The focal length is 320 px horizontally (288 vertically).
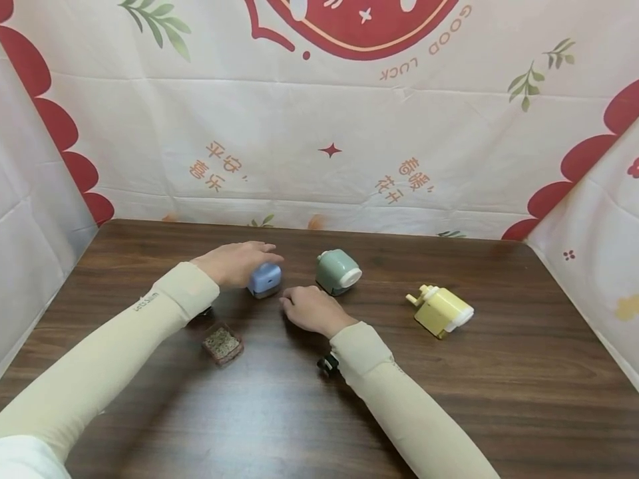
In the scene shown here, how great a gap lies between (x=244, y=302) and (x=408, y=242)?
16.14 inches

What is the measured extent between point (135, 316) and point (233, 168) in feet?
1.24

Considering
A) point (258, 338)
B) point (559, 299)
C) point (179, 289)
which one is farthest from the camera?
point (559, 299)

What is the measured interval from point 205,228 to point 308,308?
0.37 meters

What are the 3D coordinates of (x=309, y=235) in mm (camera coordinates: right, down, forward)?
(-25, -11, 736)

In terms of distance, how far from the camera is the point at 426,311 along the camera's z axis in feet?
1.89

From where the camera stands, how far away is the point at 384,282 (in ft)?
2.19

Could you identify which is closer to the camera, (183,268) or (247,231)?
(183,268)

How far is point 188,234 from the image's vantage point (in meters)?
0.69

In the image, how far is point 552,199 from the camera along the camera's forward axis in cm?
72.7

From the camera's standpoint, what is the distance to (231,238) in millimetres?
704

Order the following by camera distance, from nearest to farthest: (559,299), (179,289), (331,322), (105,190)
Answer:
1. (179,289)
2. (331,322)
3. (105,190)
4. (559,299)

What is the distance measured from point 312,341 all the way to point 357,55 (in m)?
0.51

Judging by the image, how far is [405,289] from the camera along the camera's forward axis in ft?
2.17

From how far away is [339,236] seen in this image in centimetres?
74.7

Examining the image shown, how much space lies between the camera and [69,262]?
0.57 meters

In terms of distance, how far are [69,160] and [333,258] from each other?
549 mm

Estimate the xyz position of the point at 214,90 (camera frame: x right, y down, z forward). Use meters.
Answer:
(-0.169, -0.268, 0.494)

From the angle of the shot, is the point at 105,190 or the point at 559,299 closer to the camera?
the point at 105,190

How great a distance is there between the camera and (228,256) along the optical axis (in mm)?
446

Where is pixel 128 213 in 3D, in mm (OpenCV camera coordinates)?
(-438, -65, 677)

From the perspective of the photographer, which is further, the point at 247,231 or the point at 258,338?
the point at 247,231

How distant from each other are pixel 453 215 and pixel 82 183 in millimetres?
798
